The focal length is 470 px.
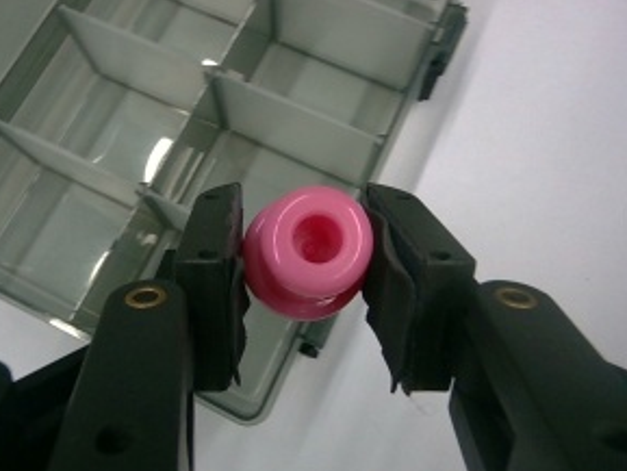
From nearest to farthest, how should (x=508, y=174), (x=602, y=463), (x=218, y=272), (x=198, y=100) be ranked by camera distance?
(x=602, y=463) → (x=218, y=272) → (x=198, y=100) → (x=508, y=174)

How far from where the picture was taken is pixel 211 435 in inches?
6.63

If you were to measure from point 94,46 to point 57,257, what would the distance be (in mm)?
84

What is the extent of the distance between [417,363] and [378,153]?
3.58 inches

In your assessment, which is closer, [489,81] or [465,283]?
[465,283]

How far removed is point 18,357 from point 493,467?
172mm

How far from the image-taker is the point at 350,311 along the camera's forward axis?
185mm

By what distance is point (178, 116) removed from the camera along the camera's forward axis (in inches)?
7.80

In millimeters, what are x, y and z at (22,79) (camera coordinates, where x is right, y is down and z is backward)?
(-104, -56, -158)

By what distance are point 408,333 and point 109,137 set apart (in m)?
0.163

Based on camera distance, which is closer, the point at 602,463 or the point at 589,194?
the point at 602,463

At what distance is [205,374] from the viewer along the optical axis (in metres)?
0.079

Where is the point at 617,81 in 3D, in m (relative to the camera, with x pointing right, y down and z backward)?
(0.134, -0.068, -0.221)

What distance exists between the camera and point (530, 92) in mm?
217

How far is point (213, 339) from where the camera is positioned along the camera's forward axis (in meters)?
0.076

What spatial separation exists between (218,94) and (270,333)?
0.091 m

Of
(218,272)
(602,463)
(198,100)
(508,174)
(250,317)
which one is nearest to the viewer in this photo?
(602,463)

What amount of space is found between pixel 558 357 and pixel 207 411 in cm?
13.8

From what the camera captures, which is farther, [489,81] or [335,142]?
[489,81]

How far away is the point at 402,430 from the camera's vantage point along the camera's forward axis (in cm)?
17.5

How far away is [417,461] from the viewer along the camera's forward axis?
173mm

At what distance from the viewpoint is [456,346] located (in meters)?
0.078

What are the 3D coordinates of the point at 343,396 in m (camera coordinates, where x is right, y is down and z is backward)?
(0.011, 0.060, -0.176)
